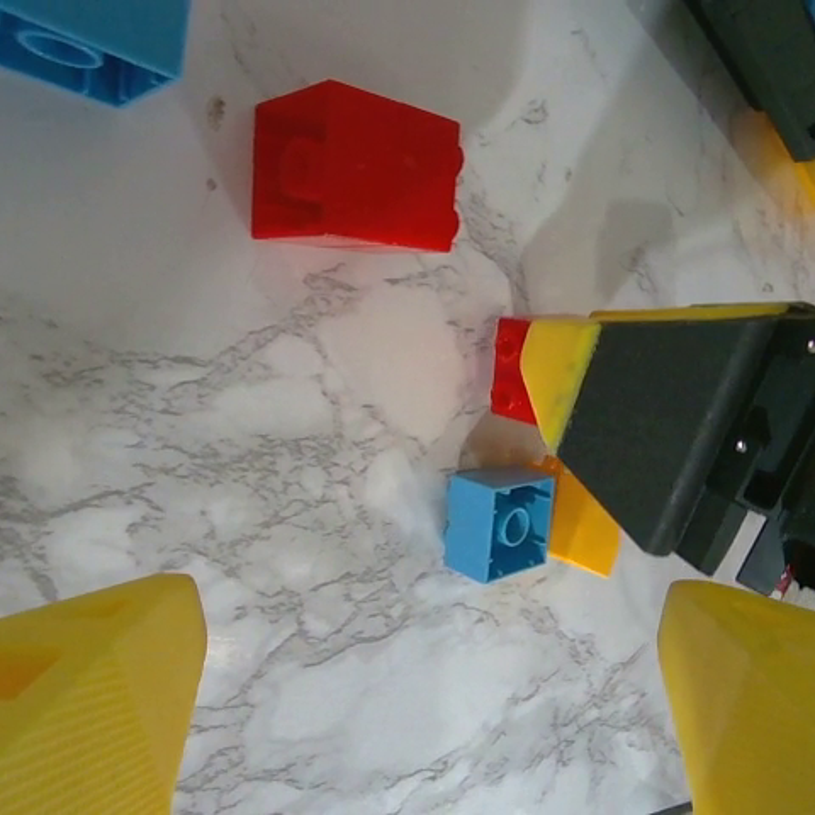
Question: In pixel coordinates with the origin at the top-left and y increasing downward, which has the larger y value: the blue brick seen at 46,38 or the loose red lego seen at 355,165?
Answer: the loose red lego

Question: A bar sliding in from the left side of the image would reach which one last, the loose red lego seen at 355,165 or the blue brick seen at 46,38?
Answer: the loose red lego

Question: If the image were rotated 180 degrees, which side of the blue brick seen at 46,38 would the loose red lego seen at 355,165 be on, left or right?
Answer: left

